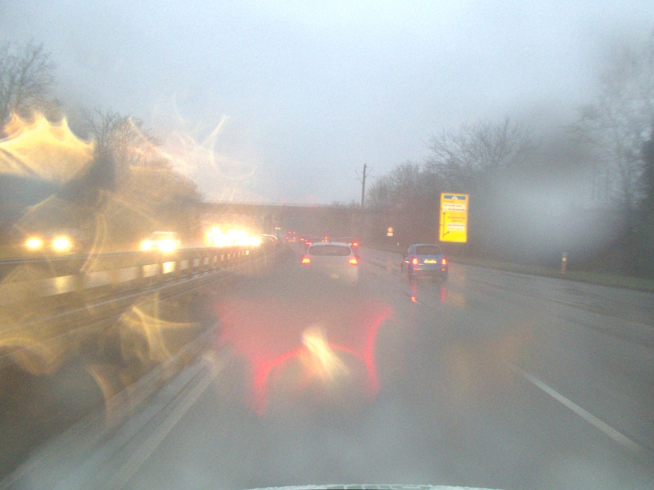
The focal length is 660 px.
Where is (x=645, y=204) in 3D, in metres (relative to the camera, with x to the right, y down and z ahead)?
(15.85, -1.92, 32.41)

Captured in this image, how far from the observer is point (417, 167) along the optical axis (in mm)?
60366

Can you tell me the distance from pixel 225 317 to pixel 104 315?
476 cm

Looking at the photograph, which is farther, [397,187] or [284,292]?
[397,187]

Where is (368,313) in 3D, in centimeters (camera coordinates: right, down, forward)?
(111, 177, 1783)

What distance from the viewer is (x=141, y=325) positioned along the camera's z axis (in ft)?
35.2

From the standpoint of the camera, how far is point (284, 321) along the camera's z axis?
58.4 feet

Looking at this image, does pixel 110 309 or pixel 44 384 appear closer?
pixel 44 384

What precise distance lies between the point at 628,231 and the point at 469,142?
86.2 feet

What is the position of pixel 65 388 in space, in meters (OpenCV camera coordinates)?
(-2.49, 1.31, 6.37)

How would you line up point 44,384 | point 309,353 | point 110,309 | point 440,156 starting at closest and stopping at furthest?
point 44,384
point 110,309
point 309,353
point 440,156

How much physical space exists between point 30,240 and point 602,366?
4444cm

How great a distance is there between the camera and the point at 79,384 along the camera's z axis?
654 centimetres

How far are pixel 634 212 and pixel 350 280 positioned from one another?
22073mm

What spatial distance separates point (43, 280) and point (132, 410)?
1.51 meters

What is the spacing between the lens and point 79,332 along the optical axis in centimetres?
693

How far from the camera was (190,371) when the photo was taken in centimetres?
776

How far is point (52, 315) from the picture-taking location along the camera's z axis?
265 inches

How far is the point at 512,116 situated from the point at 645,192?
89.6 ft

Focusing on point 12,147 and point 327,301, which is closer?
point 327,301

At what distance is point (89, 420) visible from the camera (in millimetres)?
5469

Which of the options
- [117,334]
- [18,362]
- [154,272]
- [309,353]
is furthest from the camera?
[309,353]

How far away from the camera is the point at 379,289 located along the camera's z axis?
1789 centimetres
